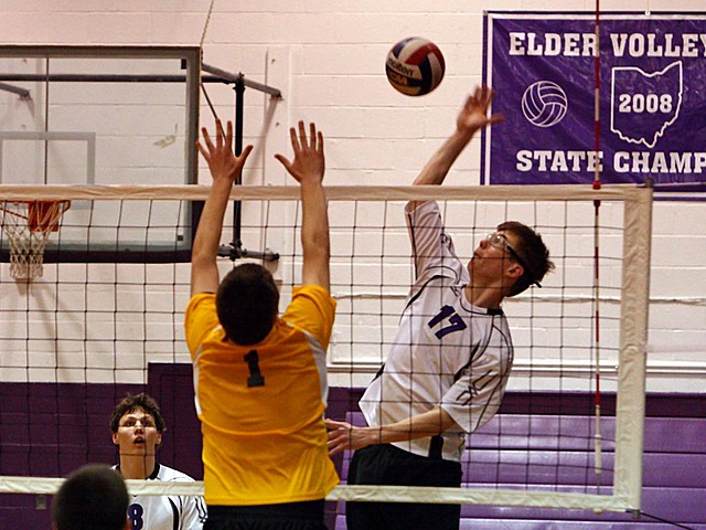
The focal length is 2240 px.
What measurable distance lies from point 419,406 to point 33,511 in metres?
7.93

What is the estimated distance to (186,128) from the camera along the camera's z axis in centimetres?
1444

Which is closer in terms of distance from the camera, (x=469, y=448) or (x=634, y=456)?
(x=634, y=456)

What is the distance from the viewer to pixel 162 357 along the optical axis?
54.5 ft

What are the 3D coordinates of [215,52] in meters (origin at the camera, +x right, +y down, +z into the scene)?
(-1.03, -1.59, 16.78)

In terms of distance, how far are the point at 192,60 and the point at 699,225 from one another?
4.12 meters

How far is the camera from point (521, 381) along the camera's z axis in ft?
53.1

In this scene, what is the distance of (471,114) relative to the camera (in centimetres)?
888

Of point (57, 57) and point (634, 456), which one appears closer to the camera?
point (634, 456)

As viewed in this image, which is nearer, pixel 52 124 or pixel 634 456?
pixel 634 456

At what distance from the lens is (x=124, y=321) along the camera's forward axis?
1668 centimetres

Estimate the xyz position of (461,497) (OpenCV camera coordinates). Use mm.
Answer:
(432, 922, 8881)

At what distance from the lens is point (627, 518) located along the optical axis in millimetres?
14783

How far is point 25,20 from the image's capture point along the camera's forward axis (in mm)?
17071

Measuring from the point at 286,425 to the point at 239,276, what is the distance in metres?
0.56

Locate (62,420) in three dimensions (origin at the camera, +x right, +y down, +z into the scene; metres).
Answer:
(-2.15, 1.15, 16.54)

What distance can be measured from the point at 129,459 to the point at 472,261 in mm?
3385

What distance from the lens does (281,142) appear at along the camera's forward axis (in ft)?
54.1

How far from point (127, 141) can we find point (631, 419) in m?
6.25

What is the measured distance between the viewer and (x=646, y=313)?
907cm

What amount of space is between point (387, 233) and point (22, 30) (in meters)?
3.23
